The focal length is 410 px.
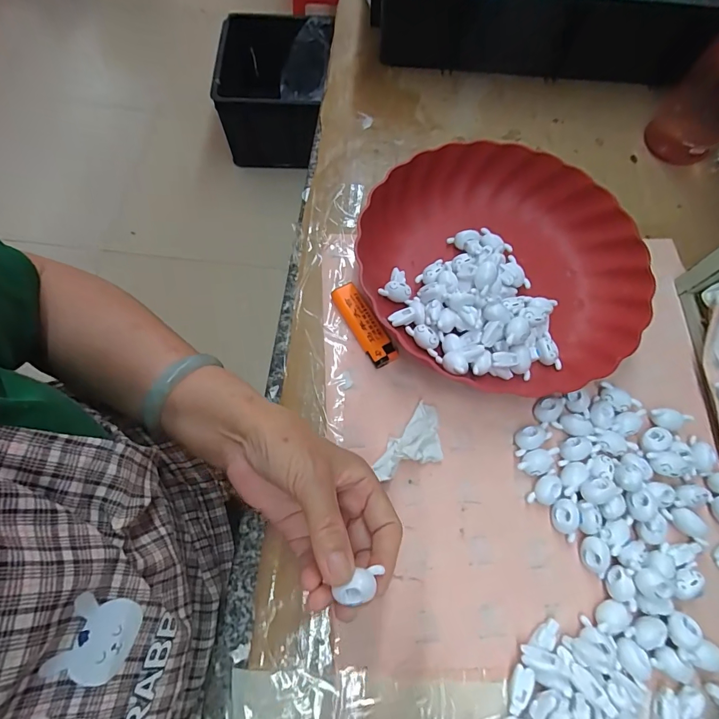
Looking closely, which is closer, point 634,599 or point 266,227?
point 634,599

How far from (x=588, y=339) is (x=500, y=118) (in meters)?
0.297

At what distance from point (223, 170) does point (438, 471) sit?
1549 mm

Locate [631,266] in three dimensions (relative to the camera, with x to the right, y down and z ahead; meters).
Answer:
(0.238, -0.082, 0.355)

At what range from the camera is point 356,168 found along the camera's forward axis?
435 millimetres

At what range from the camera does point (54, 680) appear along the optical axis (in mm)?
164

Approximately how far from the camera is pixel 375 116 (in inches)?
18.62

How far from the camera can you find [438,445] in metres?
0.316

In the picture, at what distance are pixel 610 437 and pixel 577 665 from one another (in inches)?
6.30

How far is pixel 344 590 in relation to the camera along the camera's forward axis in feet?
0.707

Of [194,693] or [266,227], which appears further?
[266,227]

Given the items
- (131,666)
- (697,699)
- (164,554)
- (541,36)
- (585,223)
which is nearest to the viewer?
(131,666)

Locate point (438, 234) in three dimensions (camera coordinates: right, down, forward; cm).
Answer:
(8.1, -12.9, 41.6)

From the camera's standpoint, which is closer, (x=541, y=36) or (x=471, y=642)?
(x=471, y=642)

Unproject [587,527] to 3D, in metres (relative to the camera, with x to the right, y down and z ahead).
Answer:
(0.167, 0.123, 0.297)

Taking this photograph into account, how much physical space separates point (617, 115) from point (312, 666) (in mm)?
640

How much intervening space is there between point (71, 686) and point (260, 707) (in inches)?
5.40

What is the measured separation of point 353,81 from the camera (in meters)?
0.498

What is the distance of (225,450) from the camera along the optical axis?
0.264m

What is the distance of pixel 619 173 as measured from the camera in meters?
0.456

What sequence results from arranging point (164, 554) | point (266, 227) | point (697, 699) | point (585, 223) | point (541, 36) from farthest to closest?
point (266, 227) → point (541, 36) → point (585, 223) → point (697, 699) → point (164, 554)

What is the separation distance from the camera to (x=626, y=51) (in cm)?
48.1

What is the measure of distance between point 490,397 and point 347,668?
0.222m
